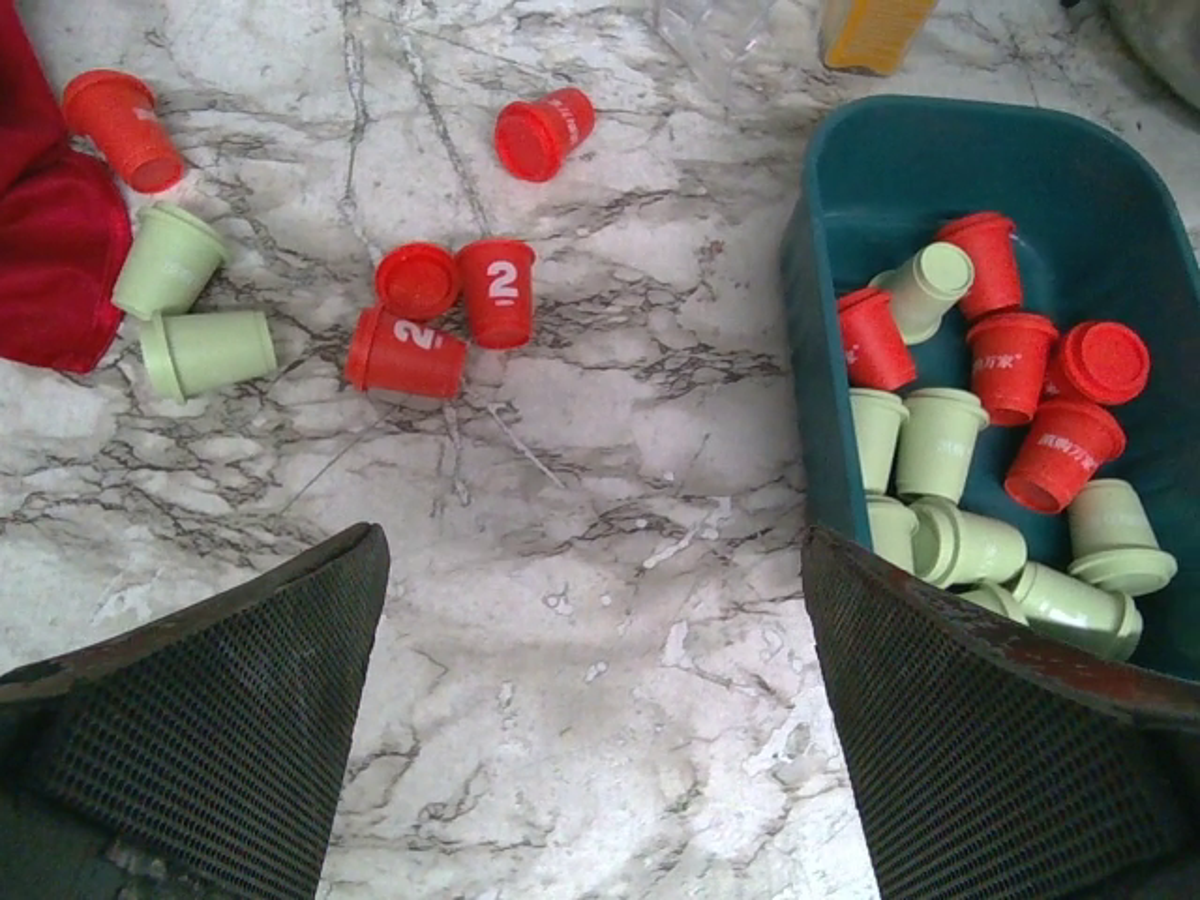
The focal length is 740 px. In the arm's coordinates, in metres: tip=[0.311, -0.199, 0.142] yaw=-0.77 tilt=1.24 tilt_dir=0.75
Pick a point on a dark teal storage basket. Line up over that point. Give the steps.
Dark teal storage basket: at (897, 167)
Where the gripper would land: (532, 629)
Offset right in the image ≈ 0.161 m
Offset up in the image ≈ 0.208 m
Image right, in the arm's axes = (cos(yaw), sin(yaw)) = (cos(-0.77), sin(-0.77)) = (0.718, -0.696)
Image up, in the arm's axes = (-sin(yaw), cos(yaw)) = (0.696, 0.718)
Move = offset right × image right + offset up × image up = 0.161 × (0.718, -0.696) + 0.208 × (0.696, 0.718) = (0.260, 0.037) m
Goal = tip + move = (0.311, -0.199) + (0.260, 0.037) = (0.571, -0.162) m
Distance to move = √(0.260² + 0.037²) = 0.263 m
Lined up before moving (within 0.02 m)? 0.263 ≥ 0.02, so no
